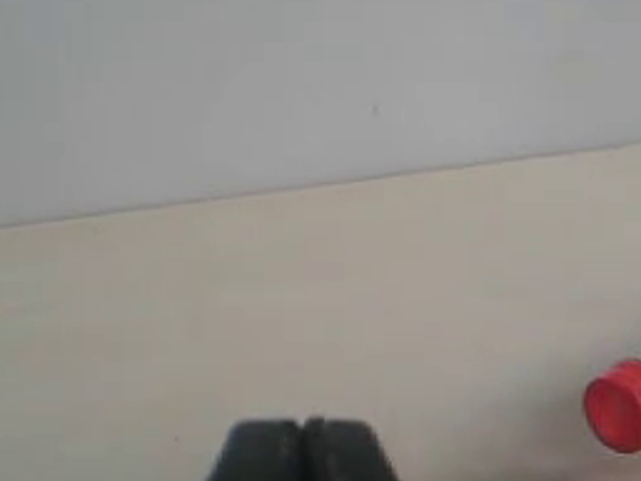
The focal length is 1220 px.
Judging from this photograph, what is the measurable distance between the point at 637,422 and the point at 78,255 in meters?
0.332

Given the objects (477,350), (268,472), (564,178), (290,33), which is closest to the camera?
(268,472)

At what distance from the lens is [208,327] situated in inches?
23.08

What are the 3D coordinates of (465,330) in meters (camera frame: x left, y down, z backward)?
(-0.067, 0.042, -0.576)

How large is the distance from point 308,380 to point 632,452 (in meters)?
0.151

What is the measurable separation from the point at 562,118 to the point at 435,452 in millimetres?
319

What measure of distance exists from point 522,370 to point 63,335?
215 mm

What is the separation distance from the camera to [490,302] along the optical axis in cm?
59.7

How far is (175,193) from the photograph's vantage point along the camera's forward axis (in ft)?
2.330

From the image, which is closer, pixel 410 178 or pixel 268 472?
pixel 268 472

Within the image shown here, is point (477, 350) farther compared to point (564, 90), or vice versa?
point (564, 90)

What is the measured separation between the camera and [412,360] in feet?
1.812

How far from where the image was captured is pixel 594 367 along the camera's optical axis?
54.4 cm

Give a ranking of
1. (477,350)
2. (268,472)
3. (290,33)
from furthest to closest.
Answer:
(290,33)
(477,350)
(268,472)

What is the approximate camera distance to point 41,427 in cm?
51.7

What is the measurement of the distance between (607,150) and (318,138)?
0.187 metres

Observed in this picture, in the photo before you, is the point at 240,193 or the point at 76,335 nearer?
the point at 76,335

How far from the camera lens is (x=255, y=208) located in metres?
0.707

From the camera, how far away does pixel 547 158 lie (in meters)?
0.759

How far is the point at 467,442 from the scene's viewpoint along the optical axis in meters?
0.496

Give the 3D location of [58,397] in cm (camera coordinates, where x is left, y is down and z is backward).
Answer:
(11.4, 6.8, -53.6)

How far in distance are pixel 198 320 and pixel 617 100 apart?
0.315 metres

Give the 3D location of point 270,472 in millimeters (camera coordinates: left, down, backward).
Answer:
(4, 19, -104)
